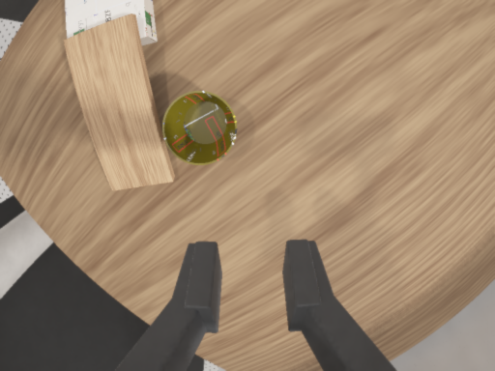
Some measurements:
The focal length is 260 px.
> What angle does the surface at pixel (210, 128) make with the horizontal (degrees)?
0
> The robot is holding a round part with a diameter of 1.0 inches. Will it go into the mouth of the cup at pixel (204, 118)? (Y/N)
Y
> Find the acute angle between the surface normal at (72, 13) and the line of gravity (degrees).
0
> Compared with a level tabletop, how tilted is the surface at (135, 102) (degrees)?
12
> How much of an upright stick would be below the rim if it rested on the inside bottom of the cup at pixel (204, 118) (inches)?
1.2
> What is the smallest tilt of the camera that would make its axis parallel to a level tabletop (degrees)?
69
